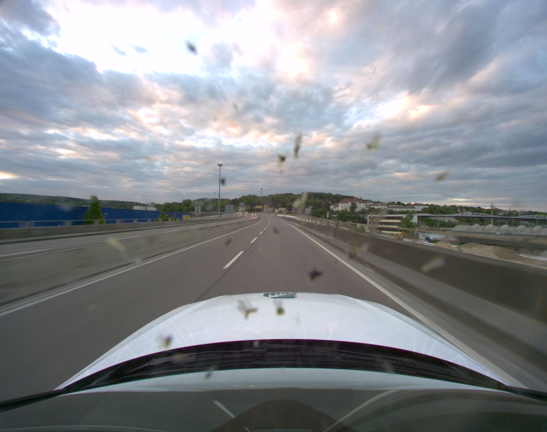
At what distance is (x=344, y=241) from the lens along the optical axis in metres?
10.1

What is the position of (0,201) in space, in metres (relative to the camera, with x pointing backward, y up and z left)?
(-37.90, 2.41, 51.31)

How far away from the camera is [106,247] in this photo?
6.78 metres

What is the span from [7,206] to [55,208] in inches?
382

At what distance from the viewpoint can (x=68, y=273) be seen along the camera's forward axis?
524 cm

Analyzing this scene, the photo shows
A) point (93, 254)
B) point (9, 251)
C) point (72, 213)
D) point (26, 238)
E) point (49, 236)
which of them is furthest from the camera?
point (72, 213)

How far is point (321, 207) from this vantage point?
2364 inches

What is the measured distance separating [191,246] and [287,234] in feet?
26.9

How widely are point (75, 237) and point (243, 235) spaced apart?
1168 centimetres

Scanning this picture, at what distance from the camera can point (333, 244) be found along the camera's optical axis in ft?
32.3

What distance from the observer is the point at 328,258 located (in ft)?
23.4

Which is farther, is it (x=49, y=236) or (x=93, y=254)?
(x=49, y=236)

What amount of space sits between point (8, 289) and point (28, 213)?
60.7 metres

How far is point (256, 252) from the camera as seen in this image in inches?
342

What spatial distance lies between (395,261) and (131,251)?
9129 mm

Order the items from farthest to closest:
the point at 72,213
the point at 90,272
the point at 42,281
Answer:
1. the point at 72,213
2. the point at 90,272
3. the point at 42,281

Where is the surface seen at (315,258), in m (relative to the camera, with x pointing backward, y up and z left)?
(-7.29, -1.53, -1.36)

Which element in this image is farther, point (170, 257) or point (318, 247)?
point (318, 247)

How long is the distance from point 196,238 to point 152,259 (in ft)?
19.7

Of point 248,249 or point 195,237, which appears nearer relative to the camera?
point 248,249

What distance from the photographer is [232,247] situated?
33.1 feet

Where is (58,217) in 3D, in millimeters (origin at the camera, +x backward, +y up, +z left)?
(-49509, -713, 52896)

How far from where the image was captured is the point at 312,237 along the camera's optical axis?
14462 millimetres
